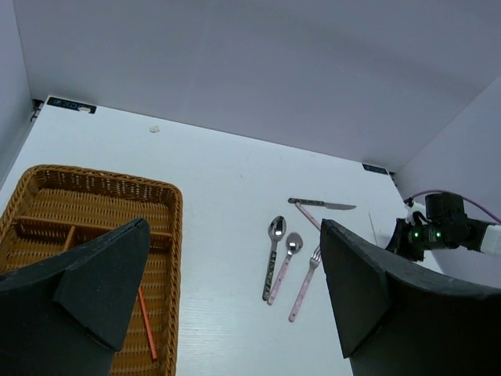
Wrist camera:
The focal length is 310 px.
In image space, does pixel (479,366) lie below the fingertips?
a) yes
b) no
a
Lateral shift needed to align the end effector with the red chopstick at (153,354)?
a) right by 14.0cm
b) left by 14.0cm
b
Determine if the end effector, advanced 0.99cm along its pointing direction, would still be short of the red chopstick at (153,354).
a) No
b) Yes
b
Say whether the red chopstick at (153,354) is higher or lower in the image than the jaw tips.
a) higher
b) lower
b
